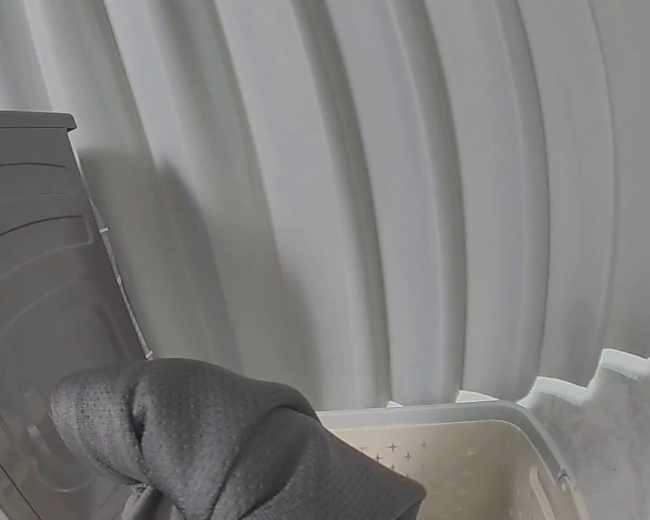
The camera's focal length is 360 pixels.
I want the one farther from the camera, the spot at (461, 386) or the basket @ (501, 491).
the spot at (461, 386)
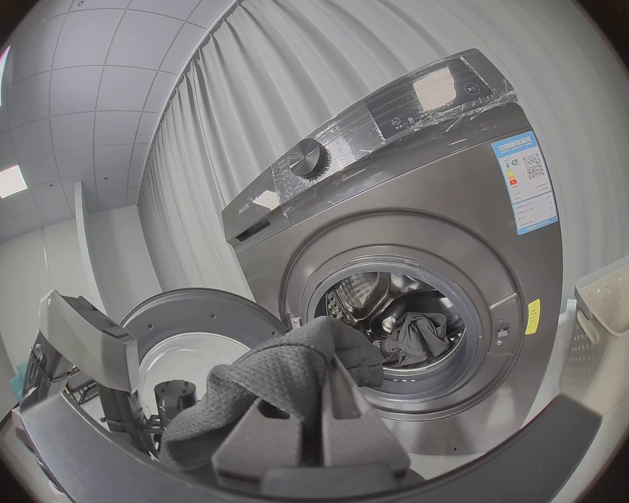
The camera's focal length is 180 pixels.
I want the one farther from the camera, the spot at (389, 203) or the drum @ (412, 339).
the drum @ (412, 339)
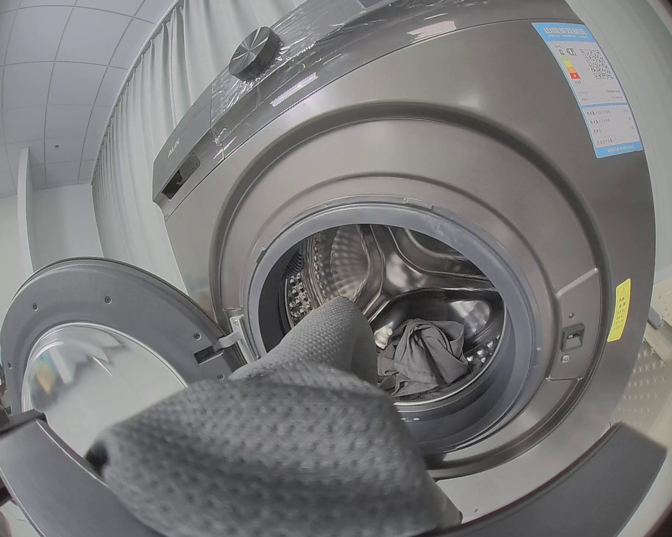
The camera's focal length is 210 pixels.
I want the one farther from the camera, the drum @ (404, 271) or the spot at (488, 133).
the drum @ (404, 271)
